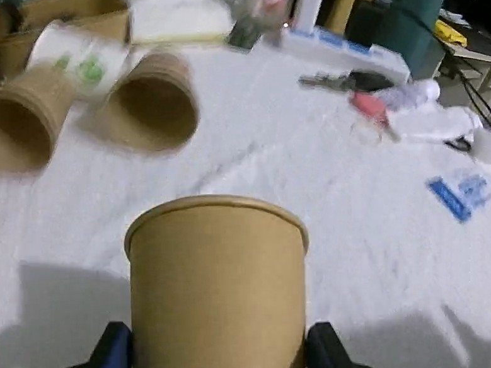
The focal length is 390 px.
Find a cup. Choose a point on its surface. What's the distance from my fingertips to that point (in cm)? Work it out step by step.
Where the fingertips would meet: at (216, 331), depth ≈ 13.1 cm
Cup: at (215, 266), depth ≈ 11.1 cm
Ahead = object depth - fingertip depth = 11.1 - 13.1 = -2.0 cm
Right of the fingertips ≈ 0.0 cm
Down from the fingertips ≈ -2.4 cm
Straight-line distance = √(ahead² + right² + down²) = √((-2.0)² + 0.0² + (-2.4)²) = 3.1 cm
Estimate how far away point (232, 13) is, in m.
0.470
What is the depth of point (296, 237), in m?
0.129
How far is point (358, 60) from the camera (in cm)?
46.9
